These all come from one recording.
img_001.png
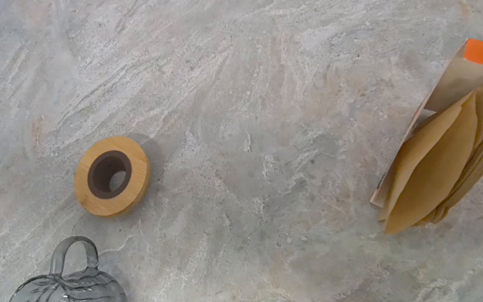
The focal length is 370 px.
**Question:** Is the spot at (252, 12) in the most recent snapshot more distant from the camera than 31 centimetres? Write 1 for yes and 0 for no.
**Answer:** 1

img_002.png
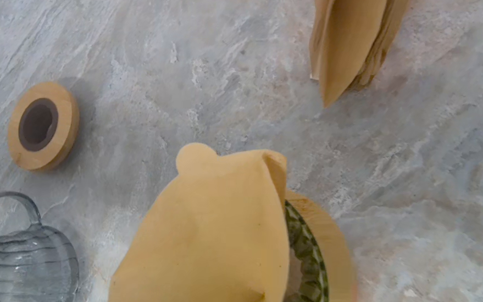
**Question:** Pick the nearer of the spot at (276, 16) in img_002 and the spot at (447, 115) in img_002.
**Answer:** The spot at (447, 115) in img_002.

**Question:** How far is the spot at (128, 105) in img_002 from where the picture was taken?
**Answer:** Around 41.7 centimetres.

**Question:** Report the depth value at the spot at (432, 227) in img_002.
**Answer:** Around 28.3 centimetres.

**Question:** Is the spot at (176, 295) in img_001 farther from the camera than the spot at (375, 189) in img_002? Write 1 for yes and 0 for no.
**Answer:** 1

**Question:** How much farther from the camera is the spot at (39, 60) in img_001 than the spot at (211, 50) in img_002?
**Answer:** 19.5 centimetres.

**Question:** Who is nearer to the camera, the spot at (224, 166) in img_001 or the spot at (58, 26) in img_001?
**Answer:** The spot at (224, 166) in img_001.

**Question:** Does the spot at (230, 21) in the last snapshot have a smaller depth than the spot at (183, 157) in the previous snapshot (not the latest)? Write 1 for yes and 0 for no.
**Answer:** 1

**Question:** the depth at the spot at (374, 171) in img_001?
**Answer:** Around 41.3 centimetres.

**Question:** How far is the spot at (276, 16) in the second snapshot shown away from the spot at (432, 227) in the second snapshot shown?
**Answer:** Around 23.0 centimetres.

